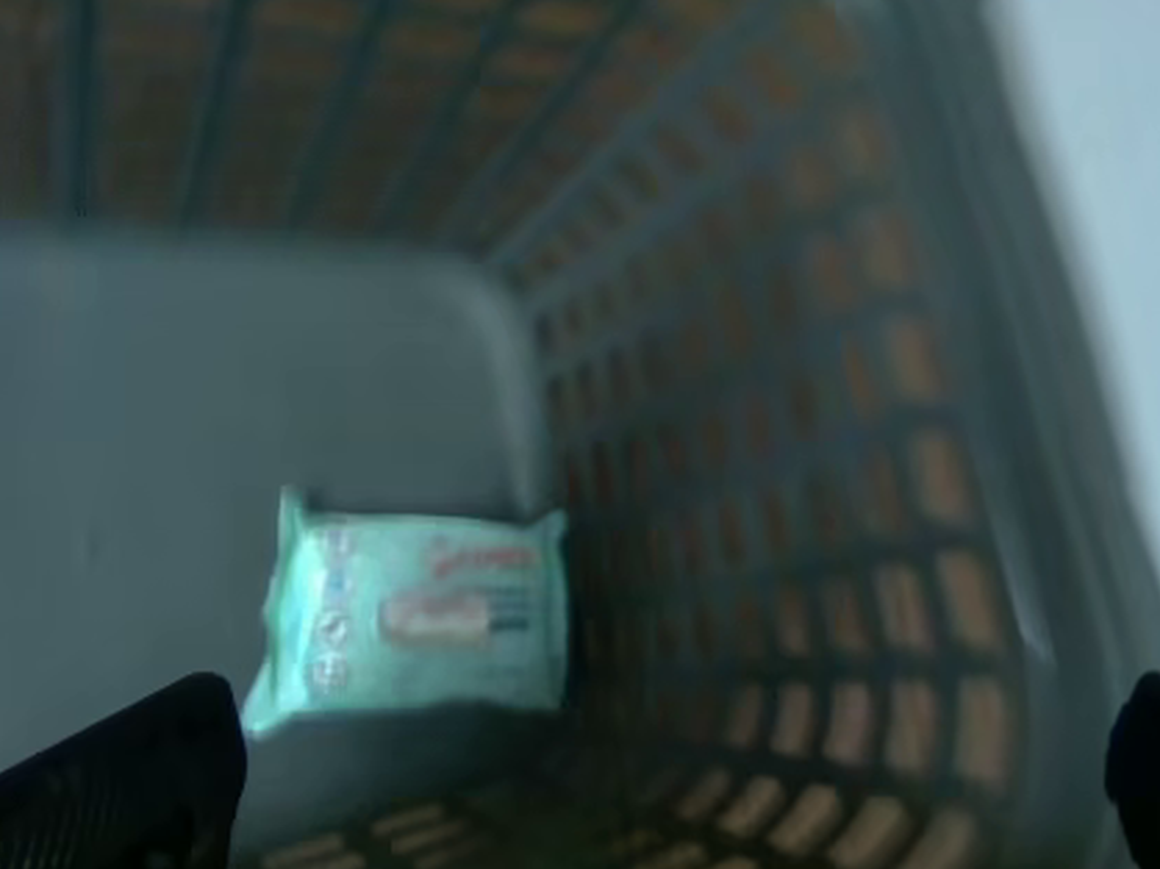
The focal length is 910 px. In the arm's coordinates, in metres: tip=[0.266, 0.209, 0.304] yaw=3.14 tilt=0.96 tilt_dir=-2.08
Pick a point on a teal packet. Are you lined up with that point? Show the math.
Teal packet: pixel (414, 606)
Going straight down, the gripper lands at: (197, 724)
Gap right in the image ≈ 0.063 m
Gap up in the image ≈ 0.042 m
Image right, in the arm's axes = (cos(yaw), sin(yaw)) = (cos(3.14), sin(3.14)) = (-1.000, 0.002)
Image up, in the arm's axes = (-sin(yaw), cos(yaw)) = (-0.002, -1.000)
Move = gap right × image right + gap up × image up = 0.063 × (-1.000, 0.002) + 0.042 × (-0.002, -1.000) = (-0.063, -0.042) m
Goal = tip + move = (0.266, 0.209) + (-0.063, -0.042) = (0.203, 0.167) m
Length of the move = √((-0.063)² + (-0.042)²) = 0.076 m
Lined up (within 0.02 m)? 0.076 ≥ 0.02, so no
